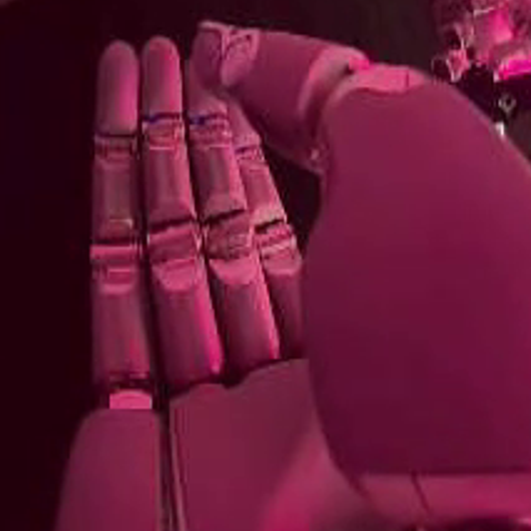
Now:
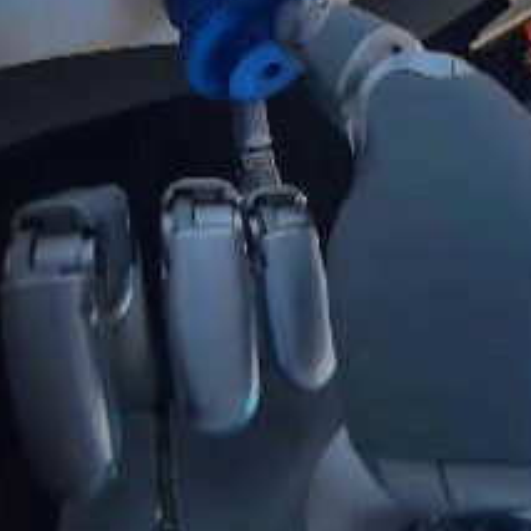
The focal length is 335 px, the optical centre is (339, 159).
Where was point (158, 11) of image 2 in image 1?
out of view
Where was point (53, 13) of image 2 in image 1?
out of view
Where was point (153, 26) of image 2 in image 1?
out of view
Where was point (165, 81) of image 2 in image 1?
out of view
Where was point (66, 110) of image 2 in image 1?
out of view
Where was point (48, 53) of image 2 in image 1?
out of view
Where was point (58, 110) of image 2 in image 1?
out of view
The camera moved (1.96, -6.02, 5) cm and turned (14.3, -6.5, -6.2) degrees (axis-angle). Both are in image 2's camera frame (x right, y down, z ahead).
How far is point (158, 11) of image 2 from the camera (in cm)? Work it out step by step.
In image 1: out of view, so can't triangulate
Depth ≈ 14.5 cm
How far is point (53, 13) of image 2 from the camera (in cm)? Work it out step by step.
In image 1: out of view, so can't triangulate
Depth ≈ 9.8 cm
